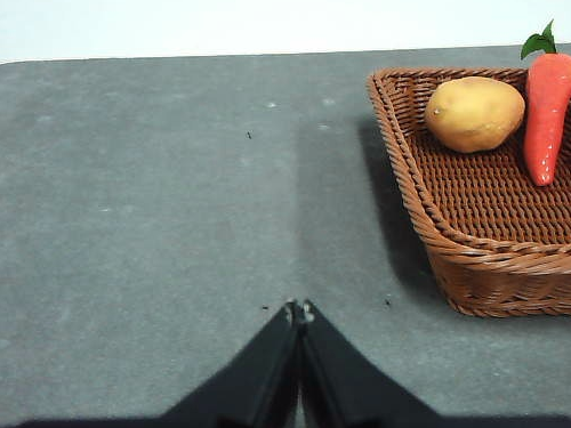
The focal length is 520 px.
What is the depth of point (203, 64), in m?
0.704
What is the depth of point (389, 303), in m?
0.311
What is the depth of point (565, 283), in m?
0.278
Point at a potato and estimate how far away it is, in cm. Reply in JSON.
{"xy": [471, 112], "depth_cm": 41.9}
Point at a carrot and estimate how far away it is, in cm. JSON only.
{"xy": [553, 78], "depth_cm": 44.1}
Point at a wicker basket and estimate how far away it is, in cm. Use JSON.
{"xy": [516, 247], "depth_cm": 25.9}
